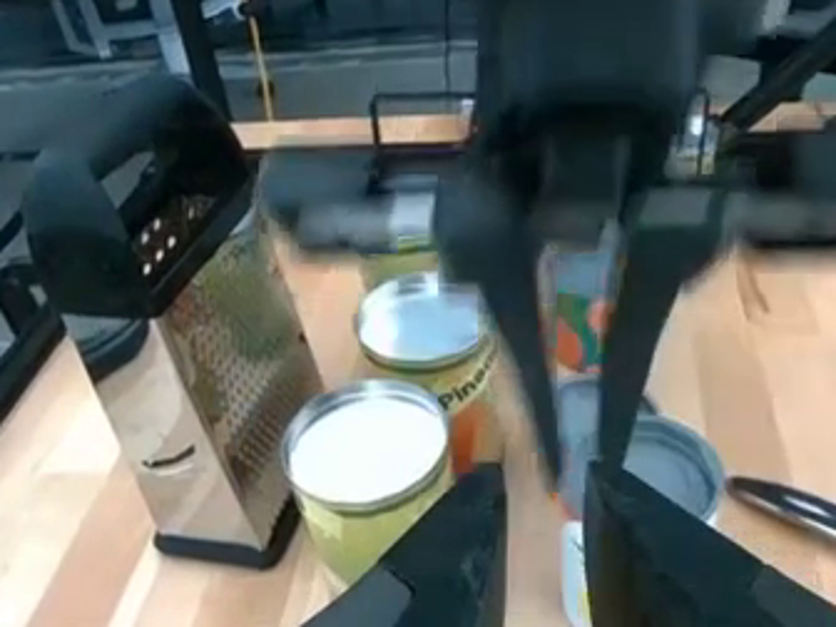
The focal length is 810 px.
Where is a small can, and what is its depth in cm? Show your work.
Location: (366, 464)
Endpoints: (305, 519), (430, 394)
Size in pixels = √((430 - 305)² + (519 - 394)²) = 177 px
True size ≈ 7.1 cm
Depth = focal length × true size / size in pixels = 810 × 7.1 / 177 = 32.5 cm
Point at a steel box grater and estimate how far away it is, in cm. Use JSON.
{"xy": [155, 269], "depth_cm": 35.1}
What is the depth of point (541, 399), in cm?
23.3
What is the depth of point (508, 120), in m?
0.211
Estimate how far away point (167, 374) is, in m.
0.371
